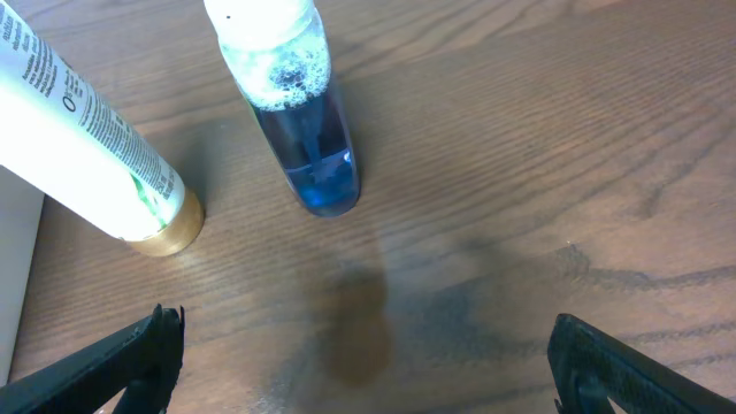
If someone meant to list the labelled bottle at pixel (73, 148) and the white cap at pixel (257, 24) from left to right but mistakenly went right to left, which would they name first, the white cap at pixel (257, 24) or the labelled bottle at pixel (73, 148)?
the white cap
Sweeping upward from the bottom border of the picture, would the labelled bottle at pixel (73, 148) be reached before the white cap at pixel (257, 24)?
yes
Which of the labelled bottle at pixel (73, 148) or the white cap at pixel (257, 24) would a right-to-left scan of the image pass over second?
the labelled bottle
